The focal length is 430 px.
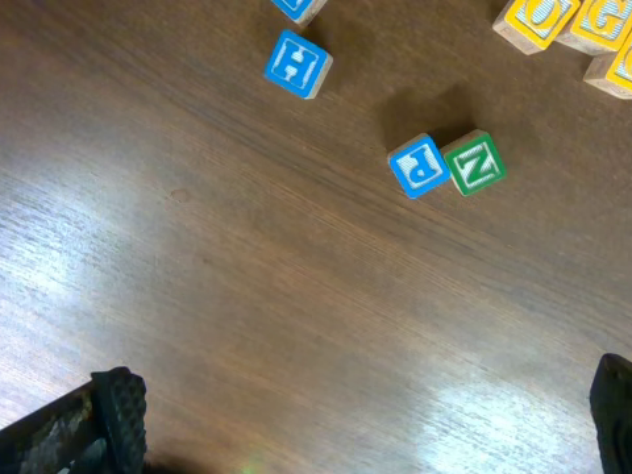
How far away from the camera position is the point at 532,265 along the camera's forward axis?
300 mm

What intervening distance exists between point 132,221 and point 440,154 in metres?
0.235

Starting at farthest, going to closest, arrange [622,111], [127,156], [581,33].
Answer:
[127,156], [622,111], [581,33]

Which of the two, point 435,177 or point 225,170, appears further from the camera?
point 225,170

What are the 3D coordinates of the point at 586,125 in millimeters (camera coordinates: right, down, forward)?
(179, -74, 266)

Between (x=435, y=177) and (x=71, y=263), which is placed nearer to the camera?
(x=435, y=177)

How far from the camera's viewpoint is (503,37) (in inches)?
10.16

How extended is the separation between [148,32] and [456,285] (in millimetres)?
279

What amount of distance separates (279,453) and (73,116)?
12.79 inches

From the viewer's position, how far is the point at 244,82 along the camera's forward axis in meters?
0.295

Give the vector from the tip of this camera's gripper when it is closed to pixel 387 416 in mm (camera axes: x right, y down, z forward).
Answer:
(54, 120, 267)

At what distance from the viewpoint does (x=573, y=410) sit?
331 mm

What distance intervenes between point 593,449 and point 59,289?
18.42 inches

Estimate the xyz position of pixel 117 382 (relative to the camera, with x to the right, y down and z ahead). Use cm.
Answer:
(-3.9, 2.9, 8.8)

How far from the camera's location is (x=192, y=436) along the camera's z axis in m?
0.401

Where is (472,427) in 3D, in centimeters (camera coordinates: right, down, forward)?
(13.3, 16.2, 35.2)

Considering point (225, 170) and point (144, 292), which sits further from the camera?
point (144, 292)

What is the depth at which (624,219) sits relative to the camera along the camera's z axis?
0.280m

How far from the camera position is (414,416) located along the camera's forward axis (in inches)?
14.08

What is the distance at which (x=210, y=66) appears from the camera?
296mm

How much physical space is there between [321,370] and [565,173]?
0.240 meters

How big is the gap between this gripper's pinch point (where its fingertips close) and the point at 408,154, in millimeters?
194

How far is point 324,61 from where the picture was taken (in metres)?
0.254

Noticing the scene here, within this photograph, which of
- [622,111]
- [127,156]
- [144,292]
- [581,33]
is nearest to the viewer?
[581,33]

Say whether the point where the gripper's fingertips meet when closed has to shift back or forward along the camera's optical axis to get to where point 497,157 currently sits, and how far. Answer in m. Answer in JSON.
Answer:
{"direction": "forward", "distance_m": 0.158}

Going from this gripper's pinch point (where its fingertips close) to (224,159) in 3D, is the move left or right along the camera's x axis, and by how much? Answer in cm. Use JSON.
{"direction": "left", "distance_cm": 7.2}

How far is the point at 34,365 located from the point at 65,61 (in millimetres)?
265
